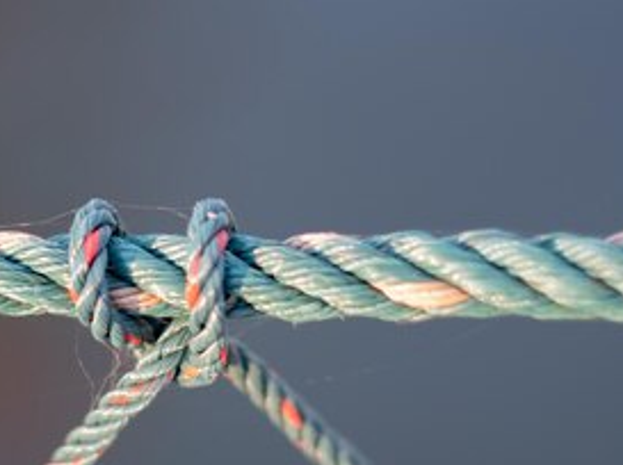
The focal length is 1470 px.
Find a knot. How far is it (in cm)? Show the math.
Position in the image: (197, 288)
Edges: (71, 235), (222, 329)
Size in the image = √((222 − 71)² + (329 − 235)²) = 178 px
Actual size ≈ 2.6 cm
Distance = focal length × actual size ÷ size in the image = 1470 × 2.6 ÷ 178 = 21.5 cm
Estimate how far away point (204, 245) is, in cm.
21.3
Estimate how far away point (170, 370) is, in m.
0.22
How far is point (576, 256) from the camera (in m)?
0.21
